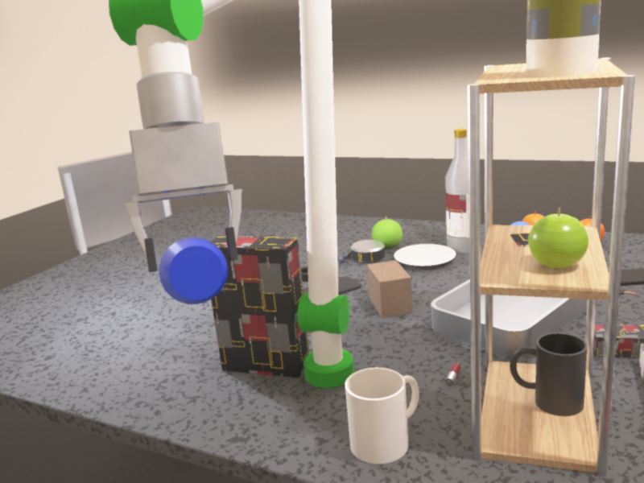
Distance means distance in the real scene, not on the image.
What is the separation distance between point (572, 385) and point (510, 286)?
22.8 centimetres

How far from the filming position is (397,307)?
1265mm

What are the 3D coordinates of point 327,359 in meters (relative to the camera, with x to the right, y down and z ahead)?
(0.009, 0.194, 1.035)

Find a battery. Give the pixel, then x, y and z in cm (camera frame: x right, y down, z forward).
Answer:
(452, 373), at (21.2, 21.4, 102.0)

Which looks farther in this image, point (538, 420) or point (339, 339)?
point (339, 339)

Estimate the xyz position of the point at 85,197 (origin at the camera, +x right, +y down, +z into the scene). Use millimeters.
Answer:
(-912, -169, 2435)

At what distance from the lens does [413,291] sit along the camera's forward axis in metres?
1.38

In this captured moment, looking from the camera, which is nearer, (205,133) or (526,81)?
(205,133)

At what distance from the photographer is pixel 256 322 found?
41.87 inches

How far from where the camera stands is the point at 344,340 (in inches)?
46.76

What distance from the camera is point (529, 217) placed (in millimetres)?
1601

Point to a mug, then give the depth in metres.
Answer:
(556, 373), 0.878 metres

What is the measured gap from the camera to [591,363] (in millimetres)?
998

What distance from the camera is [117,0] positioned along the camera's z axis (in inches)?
24.04

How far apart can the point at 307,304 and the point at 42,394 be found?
1.638ft

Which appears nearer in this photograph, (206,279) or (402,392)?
(206,279)

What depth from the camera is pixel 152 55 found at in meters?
0.61

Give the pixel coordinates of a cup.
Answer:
[193, 270]

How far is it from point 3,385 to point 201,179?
768 millimetres

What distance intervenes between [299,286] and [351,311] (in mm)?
265
